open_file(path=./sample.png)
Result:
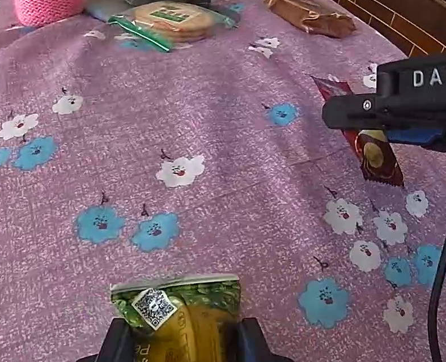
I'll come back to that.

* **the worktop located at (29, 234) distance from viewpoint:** 0.14 meters
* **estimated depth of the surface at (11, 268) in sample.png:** 0.13 meters
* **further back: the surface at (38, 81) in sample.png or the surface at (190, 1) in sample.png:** the surface at (190, 1) in sample.png
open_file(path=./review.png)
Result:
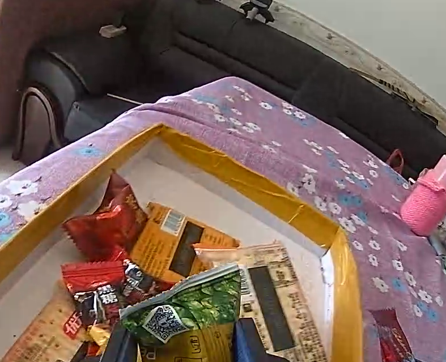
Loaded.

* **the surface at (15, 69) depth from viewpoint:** 1.14 meters
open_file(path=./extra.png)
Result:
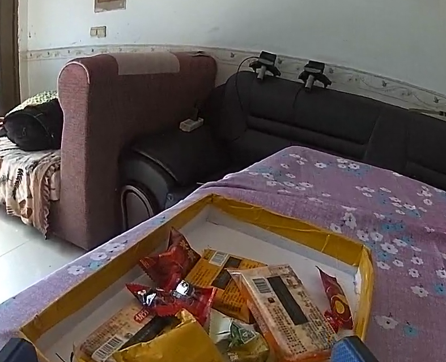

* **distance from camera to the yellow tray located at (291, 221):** 0.43 meters
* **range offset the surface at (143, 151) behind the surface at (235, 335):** 1.24 meters
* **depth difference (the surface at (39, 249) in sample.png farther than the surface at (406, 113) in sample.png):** 0.02 meters
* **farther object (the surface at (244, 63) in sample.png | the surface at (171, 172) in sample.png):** the surface at (244, 63) in sample.png
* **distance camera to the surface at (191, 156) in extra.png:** 1.58 meters
